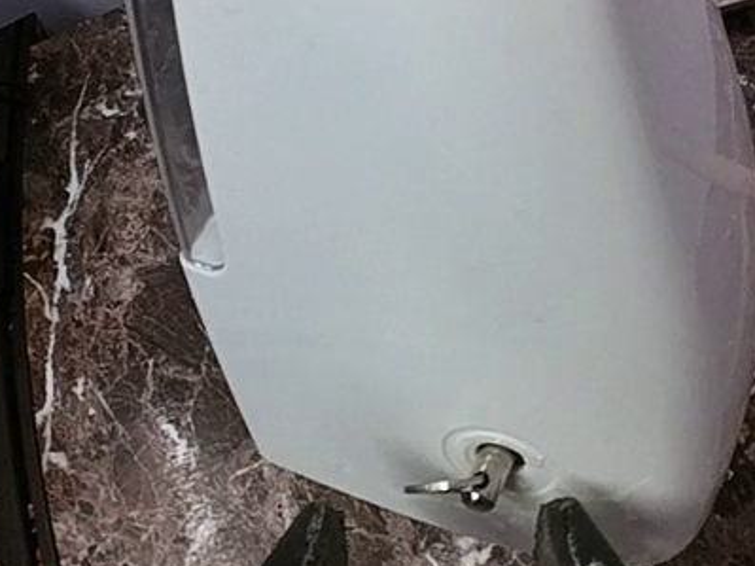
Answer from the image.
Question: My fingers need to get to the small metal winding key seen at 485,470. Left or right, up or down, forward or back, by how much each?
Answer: right 0.007 m, then up 0.006 m, then forward 0.007 m

